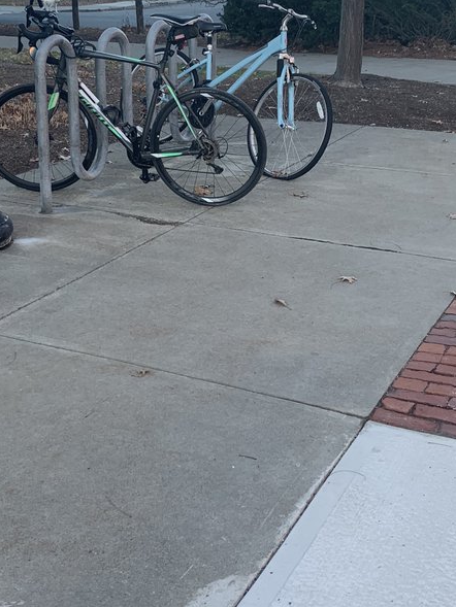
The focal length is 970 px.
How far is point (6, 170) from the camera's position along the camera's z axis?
7.15 m

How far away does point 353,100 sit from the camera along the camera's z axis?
11.1m

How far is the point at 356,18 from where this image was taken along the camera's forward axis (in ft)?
39.5

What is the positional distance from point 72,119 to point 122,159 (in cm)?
175

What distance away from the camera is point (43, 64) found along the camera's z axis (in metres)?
6.05

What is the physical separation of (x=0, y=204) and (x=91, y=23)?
21930 millimetres

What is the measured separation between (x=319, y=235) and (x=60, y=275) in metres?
1.71

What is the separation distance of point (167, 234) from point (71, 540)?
10.9ft

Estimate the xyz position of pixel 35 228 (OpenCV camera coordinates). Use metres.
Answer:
(-1.24, -0.49, 6.17)

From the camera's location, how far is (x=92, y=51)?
6441 millimetres

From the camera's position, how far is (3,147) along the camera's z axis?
8.08 meters

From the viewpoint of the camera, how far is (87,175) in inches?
270

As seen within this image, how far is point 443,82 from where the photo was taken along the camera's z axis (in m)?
12.7

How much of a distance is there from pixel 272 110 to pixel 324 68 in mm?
6307

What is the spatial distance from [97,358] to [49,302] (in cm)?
76

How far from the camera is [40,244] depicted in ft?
19.1

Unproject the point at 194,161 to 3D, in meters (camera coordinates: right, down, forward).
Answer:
(-0.26, -1.10, 7.47)

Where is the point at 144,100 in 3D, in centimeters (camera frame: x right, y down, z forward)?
(-91, -223, 1051)
